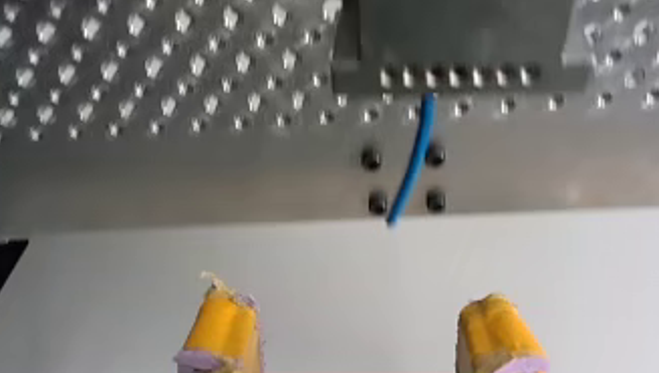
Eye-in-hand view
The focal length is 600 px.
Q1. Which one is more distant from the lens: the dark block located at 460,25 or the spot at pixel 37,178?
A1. spot at pixel 37,178

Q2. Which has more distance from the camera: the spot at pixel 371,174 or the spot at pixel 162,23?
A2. spot at pixel 371,174

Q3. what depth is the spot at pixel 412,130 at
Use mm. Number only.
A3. 279

